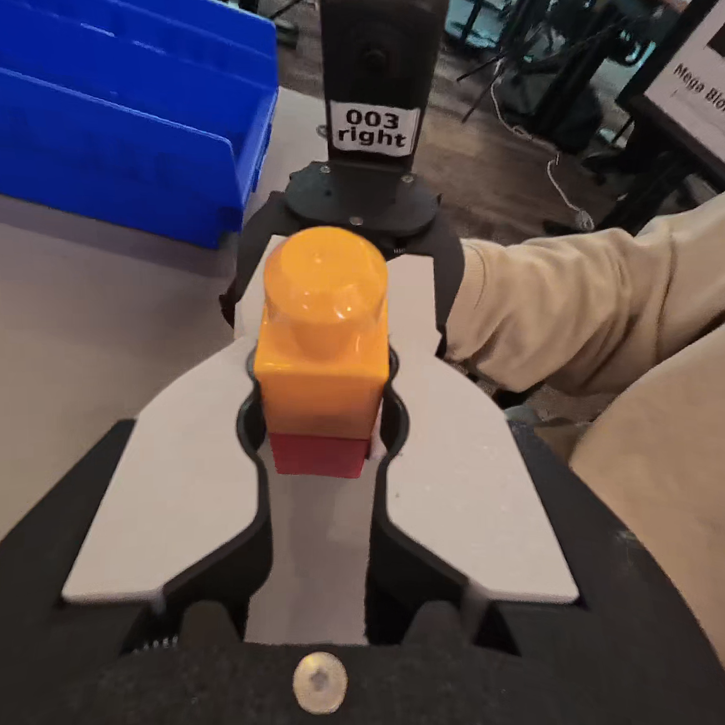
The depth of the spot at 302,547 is 24.9 cm.
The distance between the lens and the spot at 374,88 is 18.7 cm.
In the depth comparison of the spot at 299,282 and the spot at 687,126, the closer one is the spot at 299,282.
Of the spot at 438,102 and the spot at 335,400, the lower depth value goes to the spot at 335,400.
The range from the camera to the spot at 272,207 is 21.0 cm.
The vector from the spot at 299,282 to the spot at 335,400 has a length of 3.3 cm.
